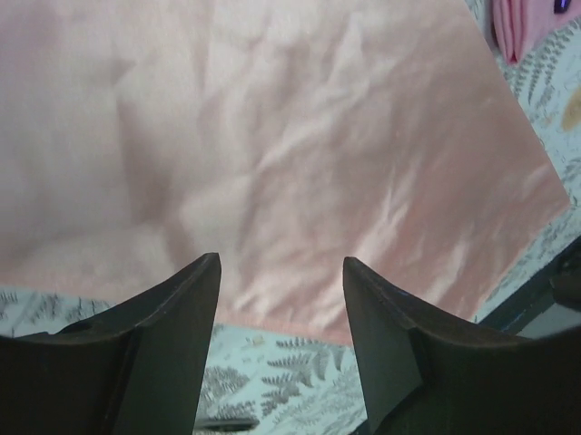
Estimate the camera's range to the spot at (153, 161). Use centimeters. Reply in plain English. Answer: The depth of the spot at (153, 161) is 16.5 cm.
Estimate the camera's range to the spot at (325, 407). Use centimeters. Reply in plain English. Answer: The depth of the spot at (325, 407) is 35.5 cm.
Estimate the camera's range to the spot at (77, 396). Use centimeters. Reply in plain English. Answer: The depth of the spot at (77, 396) is 5.4 cm.
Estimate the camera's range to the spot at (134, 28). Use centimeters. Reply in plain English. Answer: The depth of the spot at (134, 28) is 13.8 cm.
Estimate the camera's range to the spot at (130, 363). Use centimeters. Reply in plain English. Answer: The depth of the spot at (130, 363) is 6.4 cm.
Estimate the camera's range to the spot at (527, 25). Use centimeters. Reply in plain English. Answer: The depth of the spot at (527, 25) is 21.7 cm.
